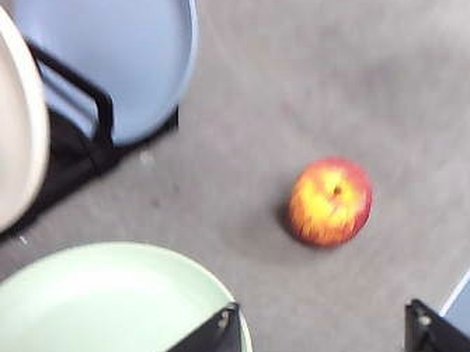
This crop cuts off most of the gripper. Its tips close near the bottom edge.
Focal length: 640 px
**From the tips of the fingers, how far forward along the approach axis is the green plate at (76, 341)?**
The green plate at (76, 341) is 0.296 metres ahead.

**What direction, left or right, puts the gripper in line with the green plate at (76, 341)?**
Pretty sure it's left.

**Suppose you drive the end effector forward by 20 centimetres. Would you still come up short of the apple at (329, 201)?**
yes

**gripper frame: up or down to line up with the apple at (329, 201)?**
Move down.

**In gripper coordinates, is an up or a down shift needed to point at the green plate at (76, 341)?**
It's down in the gripper's frame.

